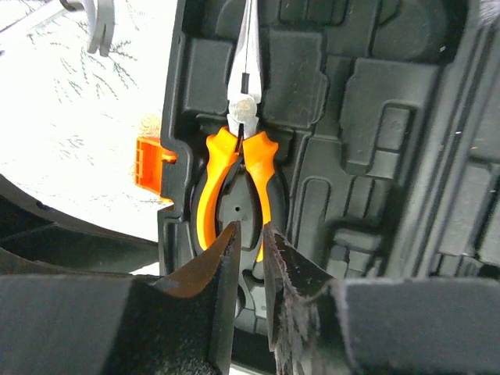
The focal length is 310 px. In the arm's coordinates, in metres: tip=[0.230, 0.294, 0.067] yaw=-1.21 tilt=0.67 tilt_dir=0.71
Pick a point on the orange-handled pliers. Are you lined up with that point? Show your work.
Orange-handled pliers: pixel (259, 157)
Spot straight below the gripper: (266, 210)
Offset right in the image ≈ -0.003 m
Offset up in the image ≈ 0.031 m
Image right, in the arm's axes = (cos(yaw), sin(yaw)) = (cos(-1.21), sin(-1.21)) = (0.353, -0.936)
Image up, in the arm's axes = (-sin(yaw), cos(yaw)) = (0.936, 0.353)
Move = offset right × image right + offset up × image up = -0.003 × (0.353, -0.936) + 0.031 × (0.936, 0.353) = (0.028, 0.014) m
Target = tip + move = (0.230, 0.294) + (0.028, 0.014) = (0.258, 0.308) m
Distance to move = √(0.028² + 0.014²) = 0.031 m
Lined up (within 0.02 m)? 0.031 ≥ 0.02, so no
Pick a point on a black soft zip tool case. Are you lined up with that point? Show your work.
Black soft zip tool case: pixel (375, 117)
Spot straight below the gripper: (266, 210)
Offset right in the image ≈ 0.056 m
Offset up in the image ≈ 0.053 m
Image right, in the arm's axes = (cos(yaw), sin(yaw)) = (cos(-1.21), sin(-1.21)) = (0.353, -0.936)
Image up, in the arm's axes = (-sin(yaw), cos(yaw)) = (0.936, 0.353)
Move = offset right × image right + offset up × image up = 0.056 × (0.353, -0.936) + 0.053 × (0.936, 0.353) = (0.069, -0.034) m
Target = tip + move = (0.230, 0.294) + (0.069, -0.034) = (0.299, 0.260) m
Distance to move = √(0.069² + (-0.034)²) = 0.077 m
Lined up (within 0.02 m)? 0.077 ≥ 0.02, so no
